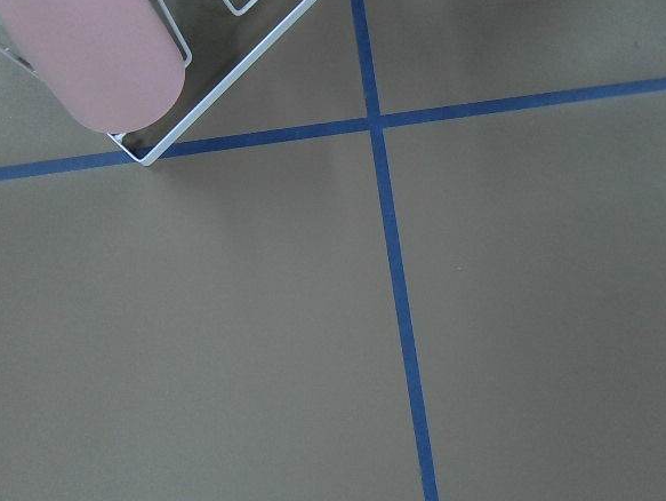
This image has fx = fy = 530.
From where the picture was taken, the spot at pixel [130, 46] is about 284 millimeters away.
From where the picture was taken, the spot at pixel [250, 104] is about 396 millimeters away.
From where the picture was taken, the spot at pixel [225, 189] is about 393 millimeters away.
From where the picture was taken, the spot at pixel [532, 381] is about 385 millimeters away.
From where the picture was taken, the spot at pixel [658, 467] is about 381 millimeters away.
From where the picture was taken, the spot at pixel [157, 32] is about 300 millimeters away.
